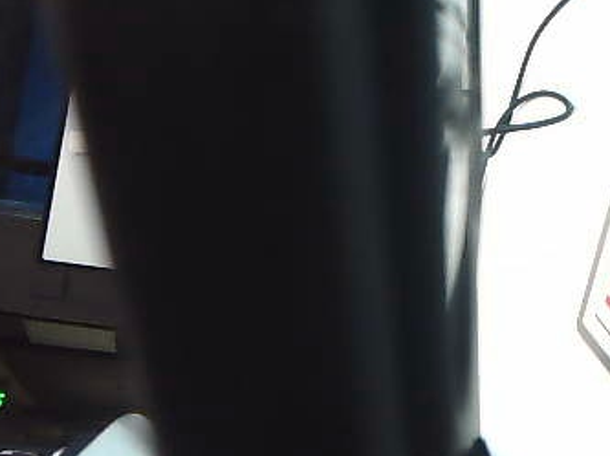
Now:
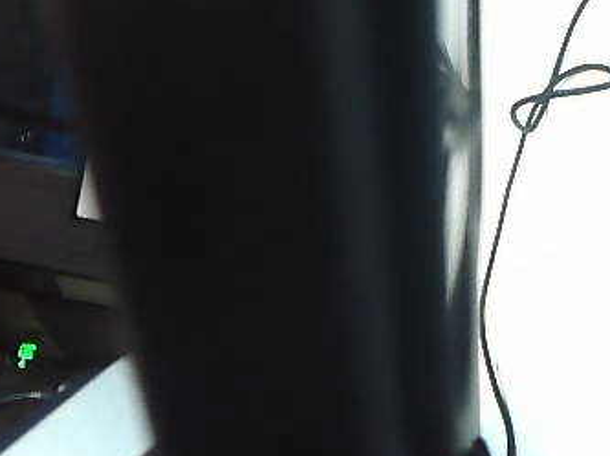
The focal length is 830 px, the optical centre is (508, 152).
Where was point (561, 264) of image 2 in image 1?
[524, 295]
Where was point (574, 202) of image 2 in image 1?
[535, 233]
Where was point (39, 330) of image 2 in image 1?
[8, 377]
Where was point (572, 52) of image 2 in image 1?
[528, 79]
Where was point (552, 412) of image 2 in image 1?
[520, 442]
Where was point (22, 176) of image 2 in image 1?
out of view
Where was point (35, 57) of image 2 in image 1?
out of view
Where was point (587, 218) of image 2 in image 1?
[547, 250]
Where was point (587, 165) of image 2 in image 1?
[545, 197]
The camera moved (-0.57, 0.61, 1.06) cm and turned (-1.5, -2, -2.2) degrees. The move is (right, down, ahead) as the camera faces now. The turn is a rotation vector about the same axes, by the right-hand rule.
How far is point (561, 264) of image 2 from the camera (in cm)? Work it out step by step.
Same point in image 1: (524, 295)
Lens distortion: small
Without the rotation = (524, 295) rotated by (1.5, 2, 2.2) degrees = (548, 274)
Shift in x = 548 - 561 = -13 px
Pixels from centre = 548 - 508 = 40 px
Depth = (focal length × move right - pixels from centre × move ahead) / shift = (830 × (-0.57) - 40 × 1.06) / (-13) = (-473.1 - 42.4) / (-13) = -515.5 / (-13) = 39.7 cm
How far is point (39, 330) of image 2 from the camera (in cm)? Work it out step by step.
Same point in image 1: (8, 377)
Lens distortion: small
Without the rotation = (8, 377) rotated by (1.5, 2, 2.2) degrees = (42, 331)
Shift in x = 42 - 39 = 3 px, too small to triangulate
Depth by eye ≈ 442.2 cm
